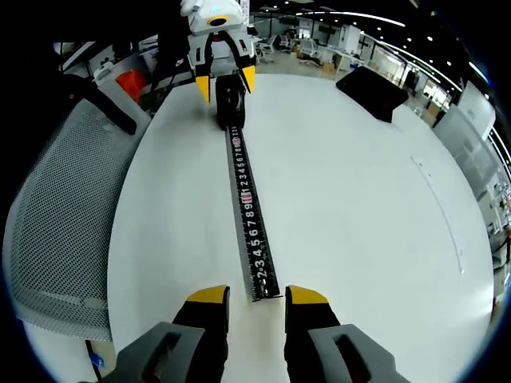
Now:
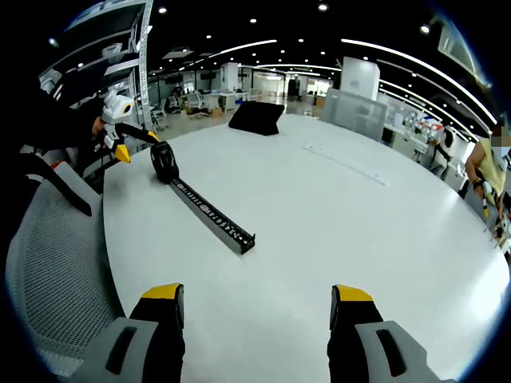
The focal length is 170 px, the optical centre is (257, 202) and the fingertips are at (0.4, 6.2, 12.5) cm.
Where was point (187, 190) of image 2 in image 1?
[240, 152]
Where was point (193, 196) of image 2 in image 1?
[243, 166]
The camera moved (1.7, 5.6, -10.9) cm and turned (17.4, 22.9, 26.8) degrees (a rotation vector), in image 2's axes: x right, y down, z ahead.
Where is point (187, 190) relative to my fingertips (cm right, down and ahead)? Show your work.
Same point in image 1: (240, 152)
Lens distortion: small
Corrected for the turn = (240, 152) rotated by (-17.4, -22.9, -26.8) degrees = (157, 232)
Parallax in y = 232 - 190 = 42 px
Pixels from centre = 232 - 202 = 30 px
Depth = (focal length · move down - pixels from centre · move ahead) / parallax = (170 · 5.6 - 30 · (-10.9)) / 42 = (952 - (-327)) / 42 = 1279 / 42 = 30.5 cm
Right of the camera ≈ -13.5 cm
Down from the camera ≈ -2.4 cm
Offset = (right, down, depth) - fingertips = (-13.5, -2.4, 30.5) - (0.4, 6.2, 12.5) = (-13.9, -8.6, 18.0) cm
Between the fingers? no
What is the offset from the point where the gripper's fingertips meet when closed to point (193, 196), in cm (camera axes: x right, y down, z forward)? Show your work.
Same point in image 1: (243, 166)
Lens distortion: small
Corrected for the turn = (243, 166) rotated by (-17.4, -22.9, -26.8) degrees = (166, 245)
Parallax in y = 245 - 196 = 49 px
Pixels from centre = 245 - 202 = 43 px
Depth = (focal length · move down - pixels from centre · move ahead) / parallax = (170 · 5.6 - 43 · (-10.9)) / 49 = (952 - (-468.7)) / 49 = 1420.7 / 49 = 29.0 cm
Right of the camera ≈ -11.5 cm
Down from the camera ≈ -1.1 cm
Offset = (right, down, depth) - fingertips = (-11.5, -1.1, 29.0) - (0.4, 6.2, 12.5) = (-11.9, -7.3, 16.5) cm
Between the fingers? no
